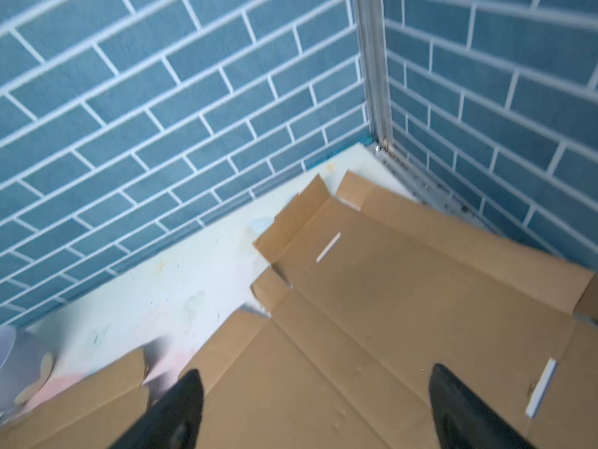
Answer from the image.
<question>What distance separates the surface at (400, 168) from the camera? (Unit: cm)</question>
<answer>46.7</answer>
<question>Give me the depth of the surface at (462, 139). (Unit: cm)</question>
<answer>34.9</answer>
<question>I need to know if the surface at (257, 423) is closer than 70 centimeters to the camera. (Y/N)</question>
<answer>Y</answer>
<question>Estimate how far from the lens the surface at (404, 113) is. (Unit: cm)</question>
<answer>46.3</answer>
